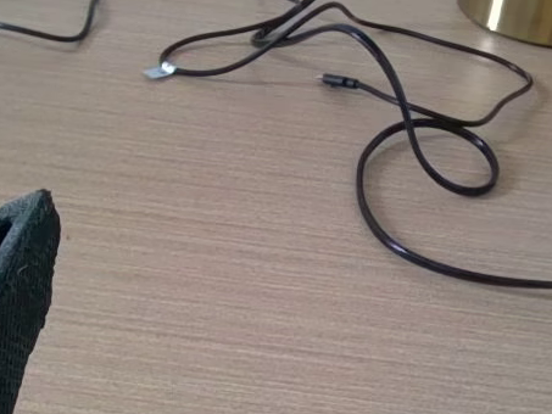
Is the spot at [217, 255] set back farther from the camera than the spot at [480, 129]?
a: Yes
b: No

b: No

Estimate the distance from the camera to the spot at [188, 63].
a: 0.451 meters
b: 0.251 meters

a: 0.451 meters

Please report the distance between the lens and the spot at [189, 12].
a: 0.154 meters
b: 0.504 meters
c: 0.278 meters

b: 0.504 meters

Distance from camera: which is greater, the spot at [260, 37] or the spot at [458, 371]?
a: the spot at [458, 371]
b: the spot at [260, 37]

b: the spot at [260, 37]

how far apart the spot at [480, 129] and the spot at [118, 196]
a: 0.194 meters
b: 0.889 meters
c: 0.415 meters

a: 0.194 meters

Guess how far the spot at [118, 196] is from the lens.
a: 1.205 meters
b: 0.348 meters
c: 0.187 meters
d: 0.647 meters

b: 0.348 meters

